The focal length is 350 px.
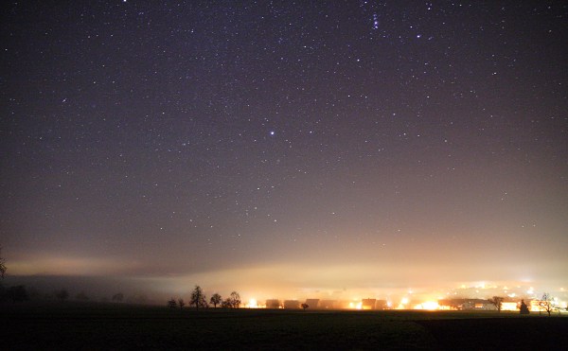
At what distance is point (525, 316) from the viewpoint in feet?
249

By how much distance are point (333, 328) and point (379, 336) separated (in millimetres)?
8606

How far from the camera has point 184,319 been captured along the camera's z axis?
65938mm

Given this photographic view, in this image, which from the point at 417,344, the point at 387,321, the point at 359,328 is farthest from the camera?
the point at 387,321

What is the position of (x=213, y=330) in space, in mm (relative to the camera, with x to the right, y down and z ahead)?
(-8993, 19797, 44531)

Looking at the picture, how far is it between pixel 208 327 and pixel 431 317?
45.7m

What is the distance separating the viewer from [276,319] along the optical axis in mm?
66625

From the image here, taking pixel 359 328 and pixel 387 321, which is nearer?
pixel 359 328

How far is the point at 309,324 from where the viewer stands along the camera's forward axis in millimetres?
54719

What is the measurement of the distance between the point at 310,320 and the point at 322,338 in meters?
26.6

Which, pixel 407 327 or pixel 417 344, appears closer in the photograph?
pixel 417 344

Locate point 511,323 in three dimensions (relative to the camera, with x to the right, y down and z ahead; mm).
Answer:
(35979, 23338, 55188)

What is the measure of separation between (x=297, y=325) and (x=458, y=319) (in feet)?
101

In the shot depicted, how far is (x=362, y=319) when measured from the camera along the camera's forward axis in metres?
65.8

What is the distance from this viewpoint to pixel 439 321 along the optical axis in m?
57.9

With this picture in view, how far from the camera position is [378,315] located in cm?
7875

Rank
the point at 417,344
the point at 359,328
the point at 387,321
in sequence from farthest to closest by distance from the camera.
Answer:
1. the point at 387,321
2. the point at 359,328
3. the point at 417,344

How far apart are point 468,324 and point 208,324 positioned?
1537 inches

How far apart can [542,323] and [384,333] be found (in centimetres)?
3162

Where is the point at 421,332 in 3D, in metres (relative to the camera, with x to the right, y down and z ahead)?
(17.56, 20.04, 44.53)

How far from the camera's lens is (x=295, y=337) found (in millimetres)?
39281

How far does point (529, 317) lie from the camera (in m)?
70.1

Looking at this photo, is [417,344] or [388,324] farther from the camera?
[388,324]
